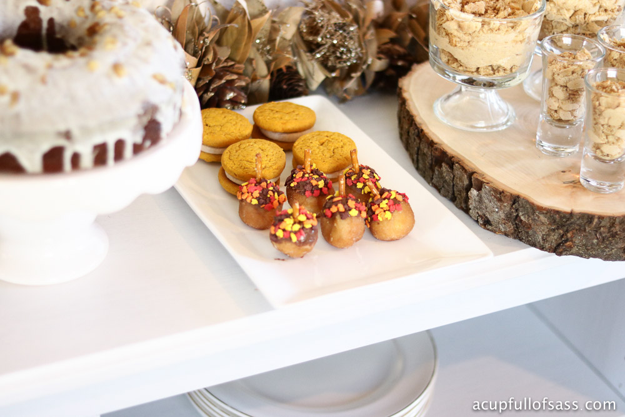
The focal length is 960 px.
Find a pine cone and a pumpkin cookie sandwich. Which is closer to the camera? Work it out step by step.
Pine cone: pixel (222, 84), depth ≈ 89.5 cm
Pumpkin cookie sandwich: pixel (247, 163), depth ≈ 79.6 cm
Depths: 79.6 < 89.5
Closer: pumpkin cookie sandwich
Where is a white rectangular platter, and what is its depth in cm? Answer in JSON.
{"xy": [325, 258], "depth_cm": 75.2}
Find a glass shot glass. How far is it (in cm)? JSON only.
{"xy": [565, 91], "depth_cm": 81.1}
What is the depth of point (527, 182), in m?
0.801
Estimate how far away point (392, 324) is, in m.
0.757
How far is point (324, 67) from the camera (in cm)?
95.9
